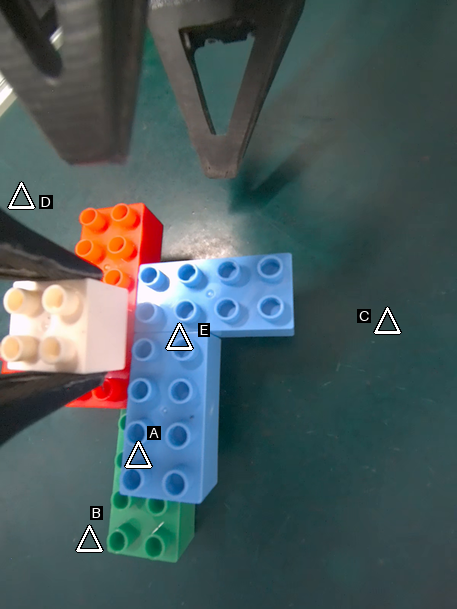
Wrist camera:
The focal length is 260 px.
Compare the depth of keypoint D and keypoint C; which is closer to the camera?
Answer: Keypoint C.
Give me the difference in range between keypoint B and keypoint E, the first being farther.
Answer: 2.9 centimetres.
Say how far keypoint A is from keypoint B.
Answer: 8.5 centimetres.
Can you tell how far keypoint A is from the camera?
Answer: 10.1 centimetres.
